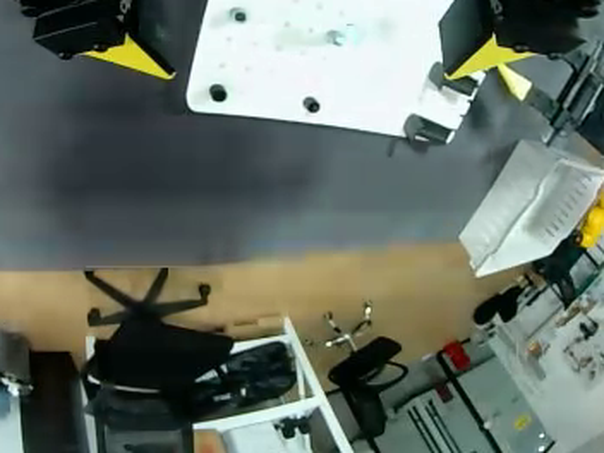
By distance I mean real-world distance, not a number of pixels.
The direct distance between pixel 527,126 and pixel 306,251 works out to 38.3cm.
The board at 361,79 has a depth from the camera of 29.6cm.
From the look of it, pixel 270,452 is 149.6cm from the camera.
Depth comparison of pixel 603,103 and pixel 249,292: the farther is pixel 249,292.
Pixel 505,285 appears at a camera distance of 379.3cm.
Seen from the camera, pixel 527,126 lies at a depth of 46.1cm.
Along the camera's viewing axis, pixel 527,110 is 43.5cm out.
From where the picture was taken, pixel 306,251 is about 45.5cm away.
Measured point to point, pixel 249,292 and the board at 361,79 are 162.5cm apart.
